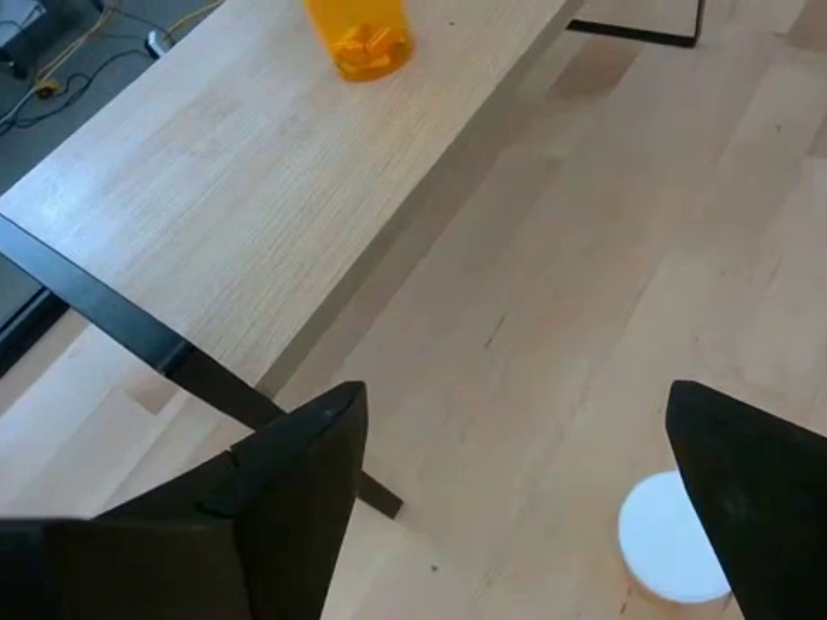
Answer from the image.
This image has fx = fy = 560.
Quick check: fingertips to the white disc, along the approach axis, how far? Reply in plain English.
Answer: For the fingertips to be even with the white disc, the arm must advance 5.6 cm.
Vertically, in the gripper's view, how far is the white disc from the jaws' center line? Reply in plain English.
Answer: Viewed through the wrist-mounted camera, the white disc is displaced vertically from the gripper's boresight by 9.0 cm down.
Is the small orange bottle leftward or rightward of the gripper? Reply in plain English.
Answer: To bring the tool in line with the small orange bottle, nudge it left.
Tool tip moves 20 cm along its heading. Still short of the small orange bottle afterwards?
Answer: no
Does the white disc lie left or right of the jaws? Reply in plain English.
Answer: The white disc is positioned to the gripper's right.
